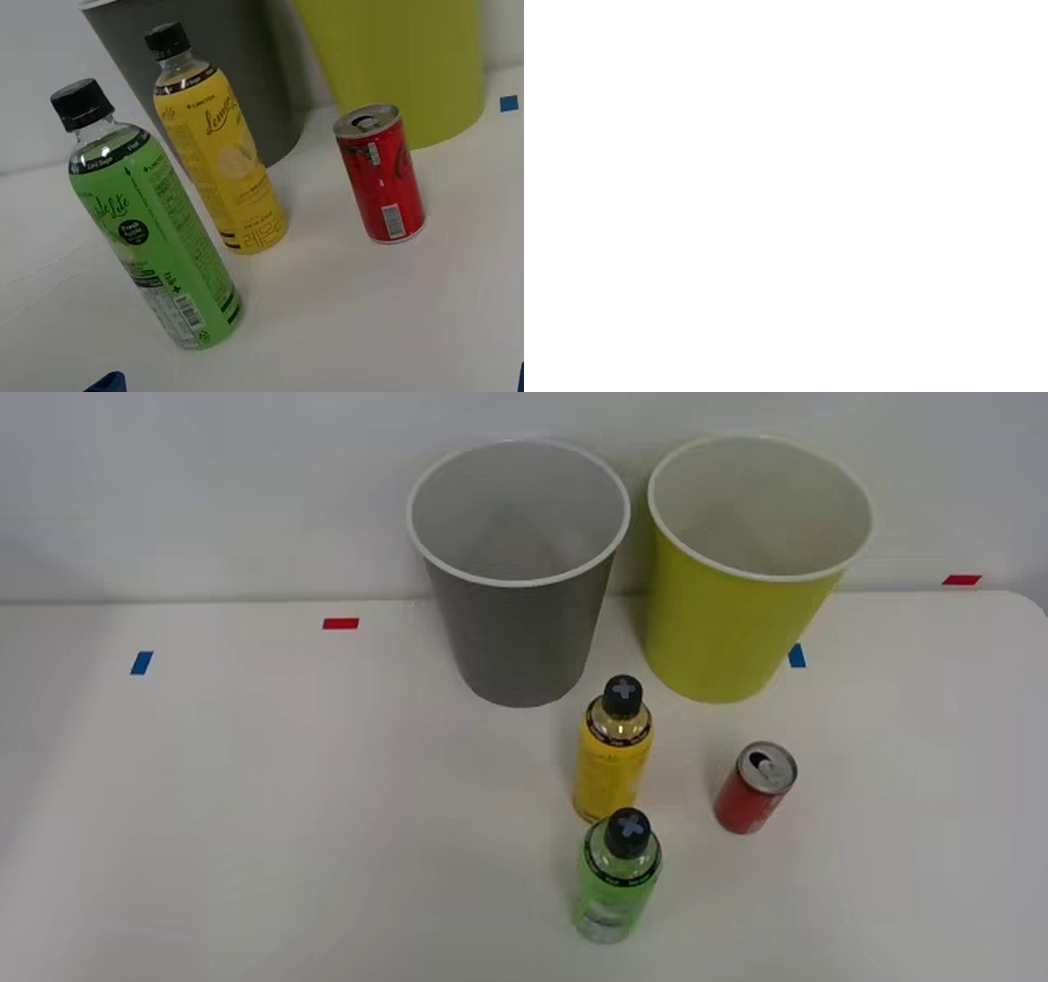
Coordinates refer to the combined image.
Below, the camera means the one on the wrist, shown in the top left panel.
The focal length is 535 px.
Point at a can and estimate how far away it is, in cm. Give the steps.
Location: (382, 174)
Edges: (363, 107), (396, 241)
Size in the image = sqrt((396 - 363)**2 + (241 - 107)**2) = 138 px
Physical size ~ 11.3 cm
Distance = focal length * physical size / size in the image = 535 * 11.3 / 138 = 43.8 cm
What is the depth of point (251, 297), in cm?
44.5
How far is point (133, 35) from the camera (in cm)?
52.5
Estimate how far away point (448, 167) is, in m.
0.519
